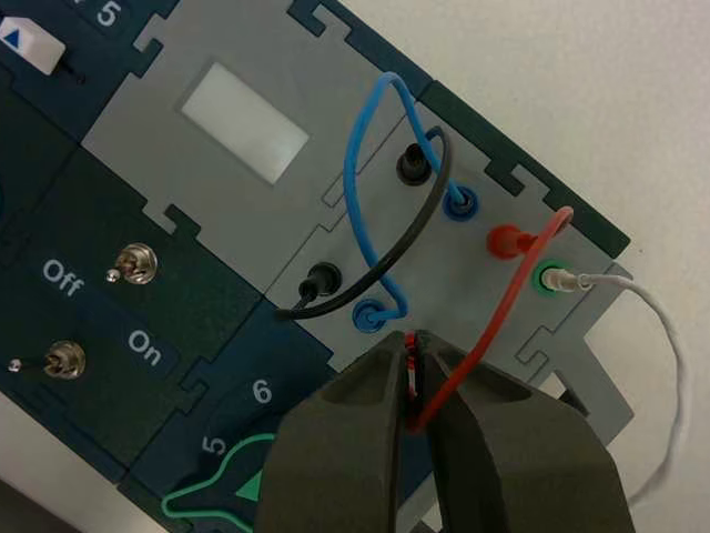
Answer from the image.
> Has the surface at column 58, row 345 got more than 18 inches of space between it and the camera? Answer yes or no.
no
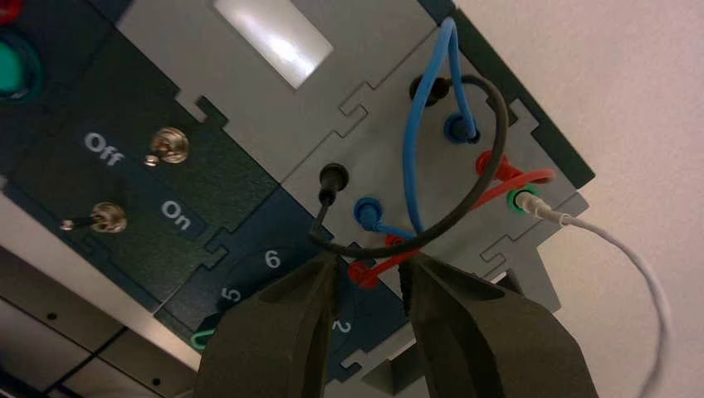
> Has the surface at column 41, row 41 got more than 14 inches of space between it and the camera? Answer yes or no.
no
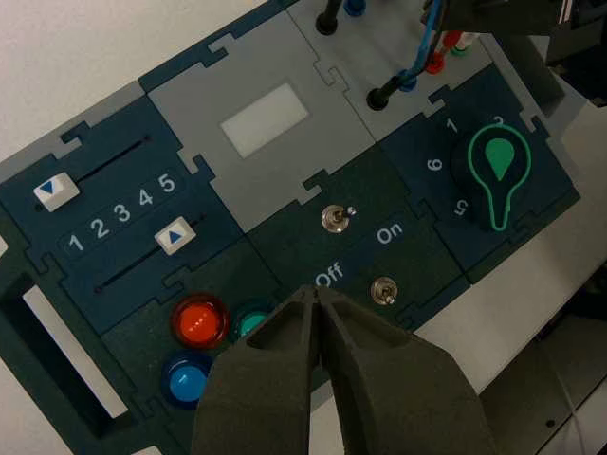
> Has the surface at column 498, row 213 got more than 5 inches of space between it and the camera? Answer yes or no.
yes
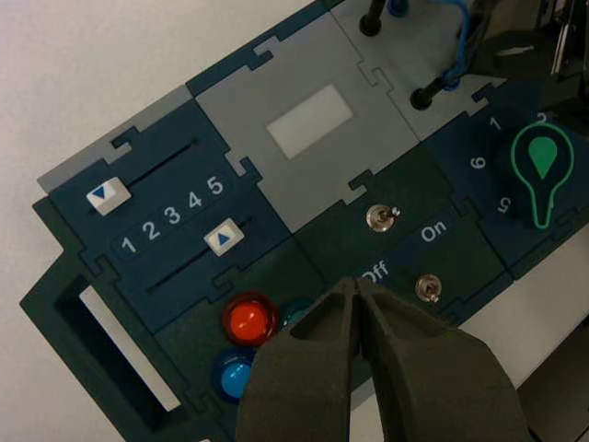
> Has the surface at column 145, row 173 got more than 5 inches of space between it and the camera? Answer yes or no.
yes
